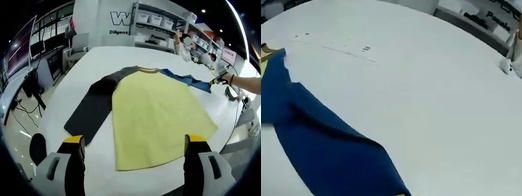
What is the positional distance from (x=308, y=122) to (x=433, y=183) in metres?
0.172

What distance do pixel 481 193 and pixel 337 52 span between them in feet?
1.206

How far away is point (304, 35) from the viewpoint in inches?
13.14

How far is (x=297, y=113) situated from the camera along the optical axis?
0.535 ft

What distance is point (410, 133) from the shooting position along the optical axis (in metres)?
0.191

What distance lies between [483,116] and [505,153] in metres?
0.088

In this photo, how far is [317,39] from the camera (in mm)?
320

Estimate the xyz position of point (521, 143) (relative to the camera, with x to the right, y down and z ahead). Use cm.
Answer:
(30.6, 8.8, 22.8)

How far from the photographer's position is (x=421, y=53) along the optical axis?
346 millimetres

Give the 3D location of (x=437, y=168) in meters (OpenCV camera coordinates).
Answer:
(0.059, 0.089, 0.163)

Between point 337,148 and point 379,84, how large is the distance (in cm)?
13.0

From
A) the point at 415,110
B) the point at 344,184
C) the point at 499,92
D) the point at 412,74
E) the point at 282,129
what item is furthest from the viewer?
the point at 499,92

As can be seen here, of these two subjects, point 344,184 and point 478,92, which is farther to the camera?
point 478,92

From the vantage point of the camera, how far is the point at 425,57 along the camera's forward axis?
0.336 metres

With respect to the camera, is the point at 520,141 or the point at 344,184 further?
the point at 520,141

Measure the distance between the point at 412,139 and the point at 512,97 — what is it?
15.71 inches

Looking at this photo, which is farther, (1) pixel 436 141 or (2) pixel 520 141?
(2) pixel 520 141

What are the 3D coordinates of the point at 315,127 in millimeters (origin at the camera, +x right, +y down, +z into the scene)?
(-93, 30, 156)

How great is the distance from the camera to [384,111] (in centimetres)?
20.8

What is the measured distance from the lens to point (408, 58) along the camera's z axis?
31.6 cm

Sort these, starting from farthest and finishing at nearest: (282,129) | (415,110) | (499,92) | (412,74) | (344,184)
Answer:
(499,92) → (412,74) → (415,110) → (282,129) → (344,184)

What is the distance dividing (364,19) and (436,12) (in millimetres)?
1733

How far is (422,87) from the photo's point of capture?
0.260m
